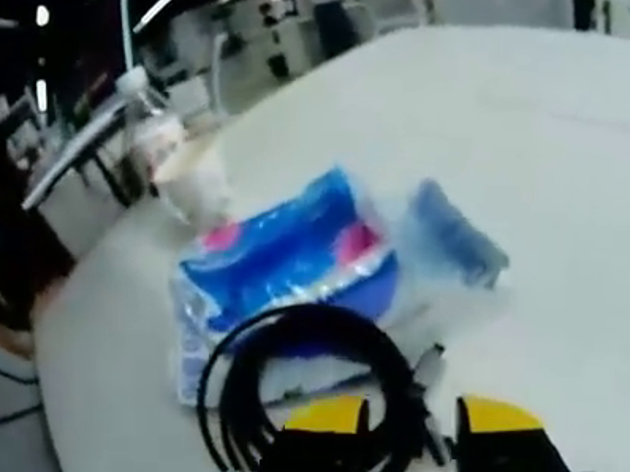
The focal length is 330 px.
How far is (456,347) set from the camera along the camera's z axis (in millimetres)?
151

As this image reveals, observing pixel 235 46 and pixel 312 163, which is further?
pixel 235 46

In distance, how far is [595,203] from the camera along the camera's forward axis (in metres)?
0.175

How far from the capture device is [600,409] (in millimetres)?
94

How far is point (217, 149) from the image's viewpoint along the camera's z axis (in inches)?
10.72

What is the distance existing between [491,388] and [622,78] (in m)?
0.511

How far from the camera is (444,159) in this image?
0.905ft

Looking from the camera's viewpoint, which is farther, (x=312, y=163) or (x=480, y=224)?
(x=312, y=163)

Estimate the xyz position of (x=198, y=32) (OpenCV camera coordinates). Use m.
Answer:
(-1.872, -2.869, 4.028)

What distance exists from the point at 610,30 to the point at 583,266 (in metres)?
2.915

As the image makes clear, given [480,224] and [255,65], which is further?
[255,65]

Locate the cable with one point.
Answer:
(295, 387)

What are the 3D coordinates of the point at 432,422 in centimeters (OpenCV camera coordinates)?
(4.6, 8.0, 12.1)

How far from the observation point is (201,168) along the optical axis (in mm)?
257

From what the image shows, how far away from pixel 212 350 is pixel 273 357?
4.2cm

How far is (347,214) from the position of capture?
21.5cm

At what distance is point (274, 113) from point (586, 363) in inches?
21.71

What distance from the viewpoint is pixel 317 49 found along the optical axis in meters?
3.552
